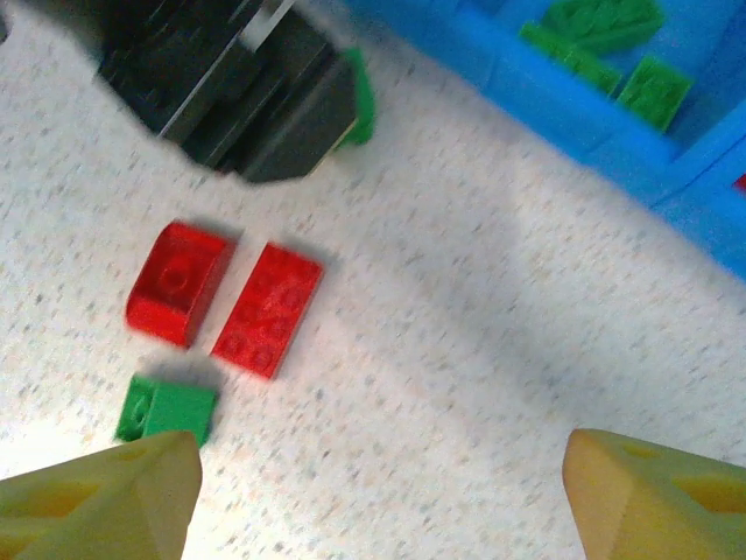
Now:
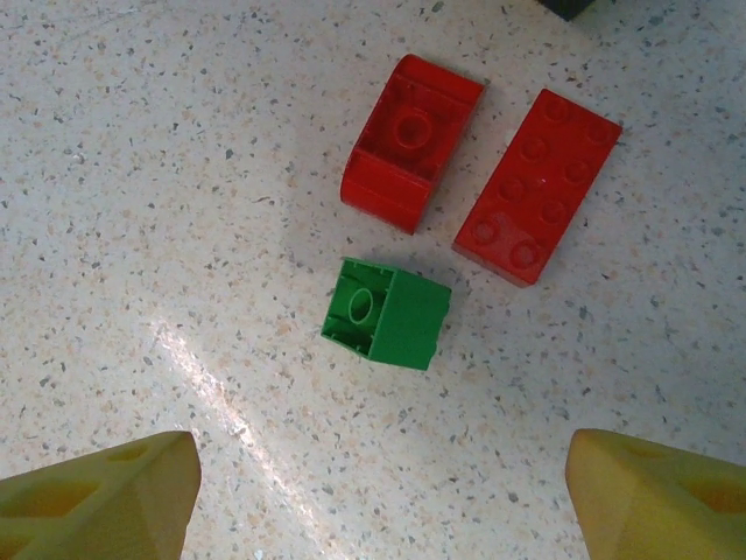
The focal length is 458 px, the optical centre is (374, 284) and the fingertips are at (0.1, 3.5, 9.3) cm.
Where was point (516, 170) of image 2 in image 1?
[251, 300]
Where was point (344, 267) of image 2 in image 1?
[132, 382]
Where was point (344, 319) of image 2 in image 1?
[131, 422]
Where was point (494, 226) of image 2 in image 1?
[238, 341]
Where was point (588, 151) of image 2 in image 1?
[299, 283]
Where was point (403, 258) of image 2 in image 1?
[184, 368]
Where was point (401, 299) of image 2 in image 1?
[175, 405]
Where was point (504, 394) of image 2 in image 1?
[266, 465]
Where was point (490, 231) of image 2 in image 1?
[235, 344]
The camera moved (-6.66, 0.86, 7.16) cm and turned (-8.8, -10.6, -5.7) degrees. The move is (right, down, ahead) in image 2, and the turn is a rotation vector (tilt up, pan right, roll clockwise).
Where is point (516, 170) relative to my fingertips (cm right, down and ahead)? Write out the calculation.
Match in image 1: (251, 300)
Lens distortion: small
Without the rotation = (251, 300) rotated by (8.8, 10.6, 5.7) degrees = (340, 222)
Parallax in x = 340 - 516 = -176 px
Pixels from centre = 340 - 374 = -34 px
Depth = (focal length * move right - pixels from centre * move ahead) / parallax = (458 * (-6.66) - (-34) * 7.16) / (-176) = (-3050.28 - (-243.44)) / (-176) = -2806.84 / (-176) = 15.9 cm
Right of the camera = (x - centre x) * depth / focal length = (516 - 374) * 15.9 / 458 = 4.9 cm
Down from the camera = (y - centre y) * depth / focal length = (170 - 284) * 15.9 / 458 = -4.0 cm
Offset = (right, down, depth) - fingertips = (4.9, -4.0, 15.9) - (0.1, 3.5, 9.3) = (4.8, -7.5, 6.6) cm
Between the fingers? no
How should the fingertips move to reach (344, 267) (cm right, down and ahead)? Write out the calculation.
Match in image 1: (132, 382)
Lens distortion: small
Without the rotation = (132, 382) rotated by (8.8, 10.6, 5.7) degrees = (230, 287)
Parallax in x = 230 - 344 = -114 px
Pixels from centre = 230 - 374 = -144 px
Depth = (focal length * move right - pixels from centre * move ahead) / parallax = (458 * (-6.66) - (-144) * 7.16) / (-114) = (-3050.28 - (-1031.04)) / (-114) = -2019.24 / (-114) = 17.7 cm
Right of the camera = (x - centre x) * depth / focal length = (344 - 374) * 17.7 / 458 = -1.2 cm
Down from the camera = (y - centre y) * depth / focal length = (267 - 284) * 17.7 / 458 = -0.7 cm
Offset = (right, down, depth) - fingertips = (-1.2, -0.7, 17.7) - (0.1, 3.5, 9.3) = (-1.3, -4.2, 8.4) cm
Between the fingers? no
